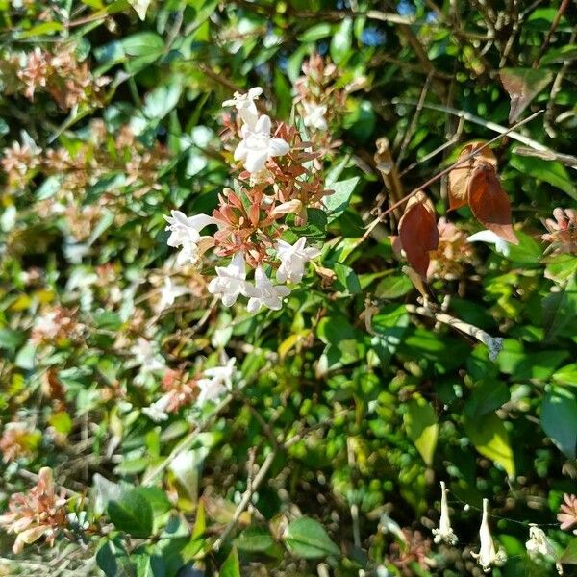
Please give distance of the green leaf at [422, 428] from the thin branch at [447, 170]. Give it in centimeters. It's about 13.2 cm.
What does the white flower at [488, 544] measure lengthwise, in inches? Around 1.1 in long.
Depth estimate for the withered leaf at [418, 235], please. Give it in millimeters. It's 346 mm away.
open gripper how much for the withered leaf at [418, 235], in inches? Roughly 0.5 in.
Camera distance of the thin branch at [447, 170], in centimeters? Depth: 33.7 cm.
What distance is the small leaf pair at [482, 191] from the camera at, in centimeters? It's about 33.4 cm away.
